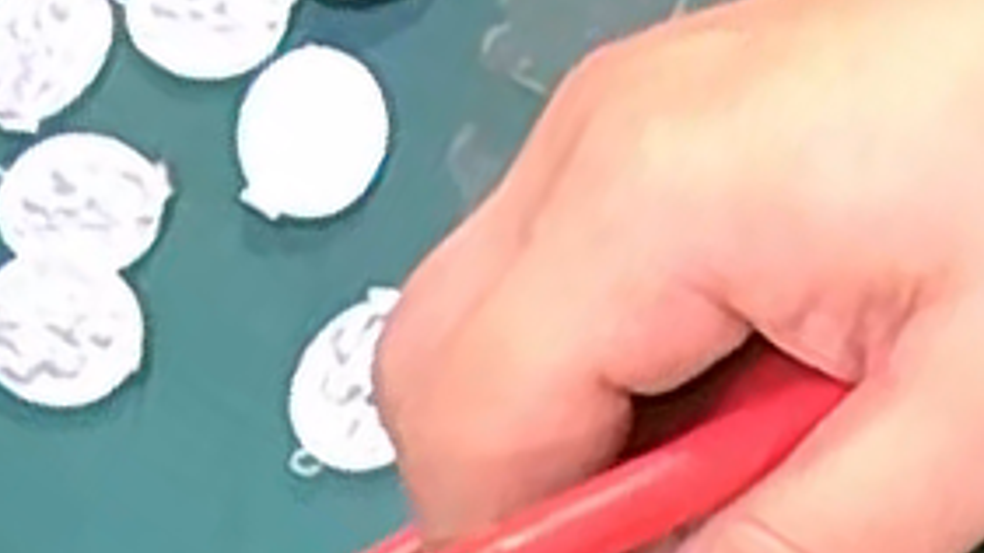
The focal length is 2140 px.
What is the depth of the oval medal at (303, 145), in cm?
31.5
